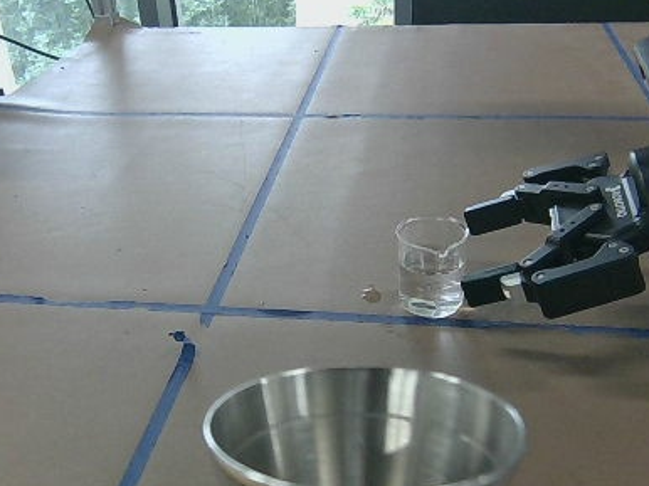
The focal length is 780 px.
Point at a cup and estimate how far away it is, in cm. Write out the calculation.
Pixel: (427, 241)
Edge pixels: (399, 267), (461, 267)
Size in the image = 461 - 399 = 62 px
Physical size: about 4.2 cm
Distance = focal length * physical size / size in the image = 780 * 4.2 / 62 = 52.8 cm
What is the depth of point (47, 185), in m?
0.781
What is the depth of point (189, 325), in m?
0.561
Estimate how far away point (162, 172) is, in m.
0.795
